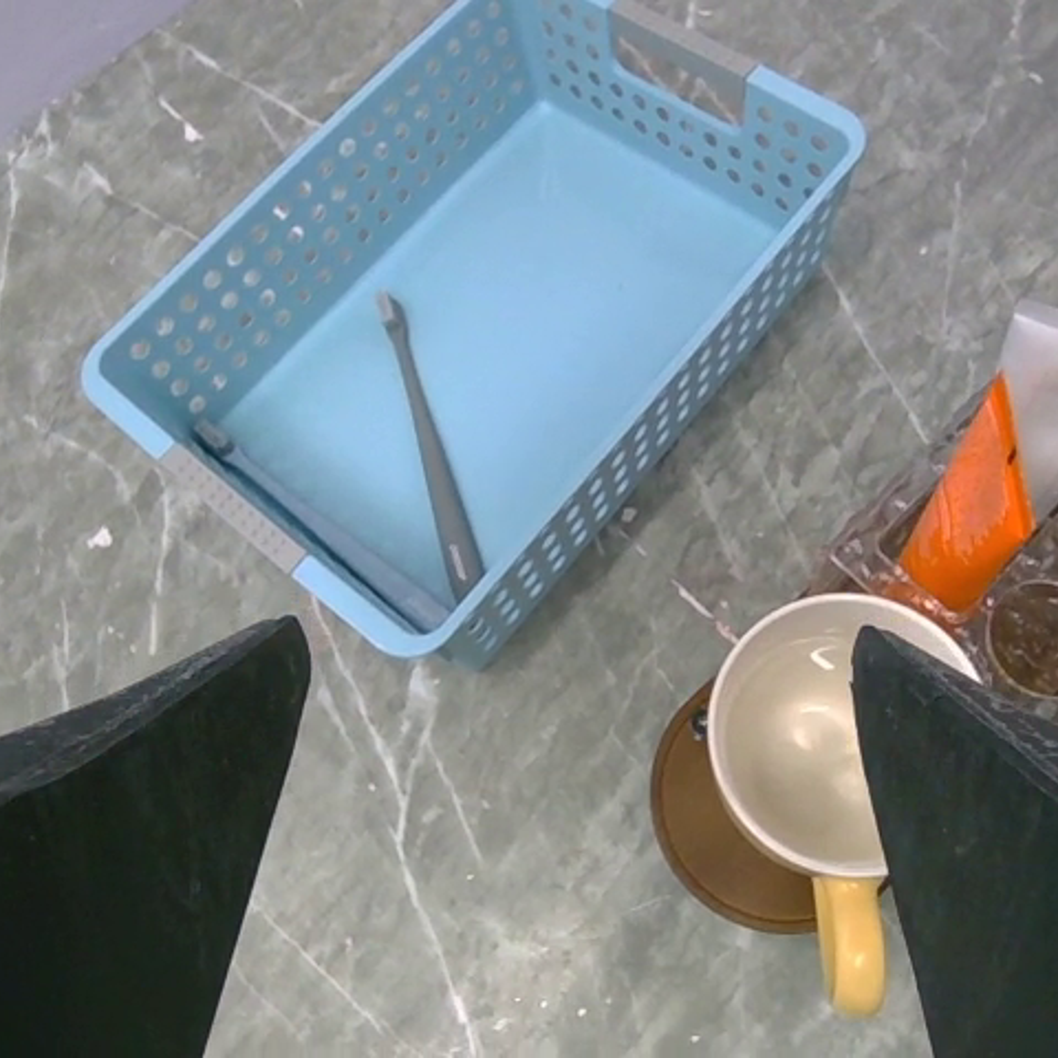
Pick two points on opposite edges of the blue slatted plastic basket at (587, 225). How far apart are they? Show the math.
Real size ≈ 21.4 cm
Opposite edges: (318, 135), (676, 435)
Apparent size = √((676 - 318)² + (435 - 135)²) = 467 px
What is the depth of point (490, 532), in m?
0.442
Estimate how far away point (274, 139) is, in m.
0.545
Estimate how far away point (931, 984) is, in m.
0.111
